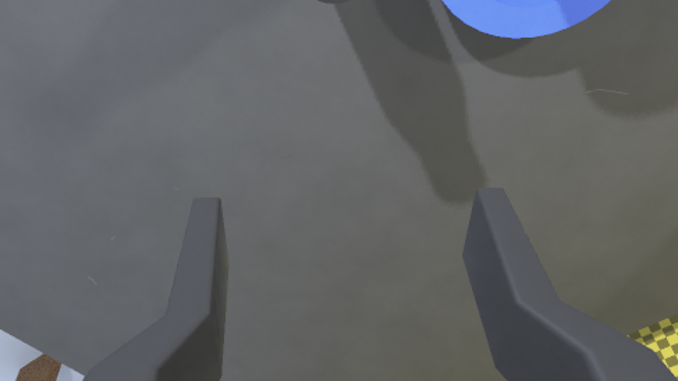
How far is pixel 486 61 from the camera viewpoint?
1.326ft

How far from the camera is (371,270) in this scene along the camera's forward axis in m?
0.520

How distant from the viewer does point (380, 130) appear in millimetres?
433

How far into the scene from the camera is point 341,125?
16.92 inches

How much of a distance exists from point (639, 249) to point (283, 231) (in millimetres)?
270

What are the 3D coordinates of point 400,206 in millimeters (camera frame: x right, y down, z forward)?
(44, 11, 478)

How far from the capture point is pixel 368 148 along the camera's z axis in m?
0.442

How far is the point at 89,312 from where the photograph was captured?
1.772 feet

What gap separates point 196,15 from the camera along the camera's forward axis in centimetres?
37.5

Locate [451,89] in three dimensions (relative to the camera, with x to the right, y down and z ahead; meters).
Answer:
(0.070, -0.063, 0.416)

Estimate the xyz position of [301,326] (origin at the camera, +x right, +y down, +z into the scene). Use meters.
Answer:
(-0.032, 0.115, 0.561)

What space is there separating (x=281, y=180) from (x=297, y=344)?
0.608ft

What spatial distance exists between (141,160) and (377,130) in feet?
0.528

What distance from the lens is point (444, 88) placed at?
1.361 ft

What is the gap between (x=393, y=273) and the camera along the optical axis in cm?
52.3
